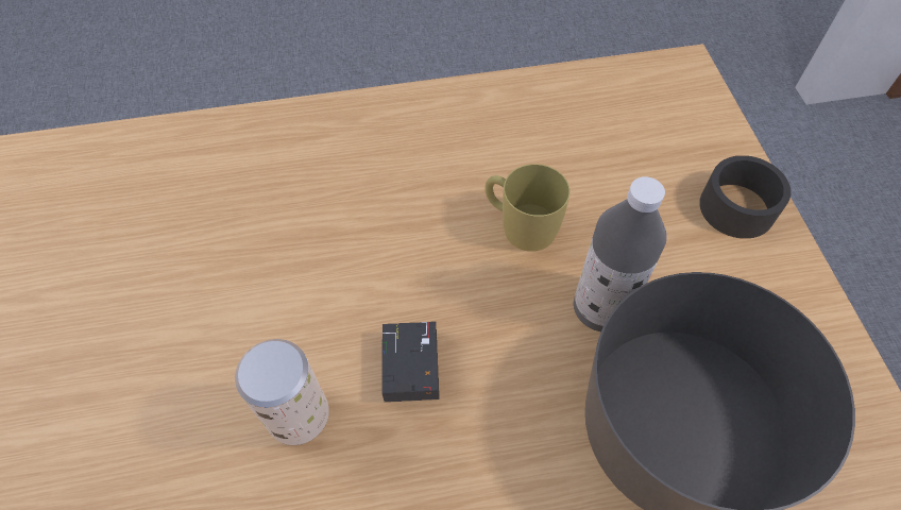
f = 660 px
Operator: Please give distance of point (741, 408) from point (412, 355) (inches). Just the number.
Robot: 13.7
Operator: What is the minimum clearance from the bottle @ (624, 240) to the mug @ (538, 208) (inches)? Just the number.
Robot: 2.4
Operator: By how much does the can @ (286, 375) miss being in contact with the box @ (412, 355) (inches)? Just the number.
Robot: 2.3
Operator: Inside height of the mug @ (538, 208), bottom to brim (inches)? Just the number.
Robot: 2.8
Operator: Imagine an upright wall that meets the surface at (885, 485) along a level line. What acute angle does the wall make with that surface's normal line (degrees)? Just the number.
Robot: 0
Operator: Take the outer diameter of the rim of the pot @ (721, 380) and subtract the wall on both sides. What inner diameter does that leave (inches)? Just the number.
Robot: 8.7
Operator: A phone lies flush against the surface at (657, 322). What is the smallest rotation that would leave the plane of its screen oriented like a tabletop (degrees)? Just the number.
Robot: 85
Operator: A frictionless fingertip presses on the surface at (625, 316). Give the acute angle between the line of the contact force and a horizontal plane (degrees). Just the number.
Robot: 5
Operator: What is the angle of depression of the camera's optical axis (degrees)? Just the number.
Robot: 58
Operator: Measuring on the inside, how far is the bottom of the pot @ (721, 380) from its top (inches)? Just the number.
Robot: 4.4
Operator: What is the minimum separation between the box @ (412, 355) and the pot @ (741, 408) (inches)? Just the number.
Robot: 5.9
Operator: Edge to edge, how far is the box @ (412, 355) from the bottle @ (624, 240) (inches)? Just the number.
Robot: 6.3
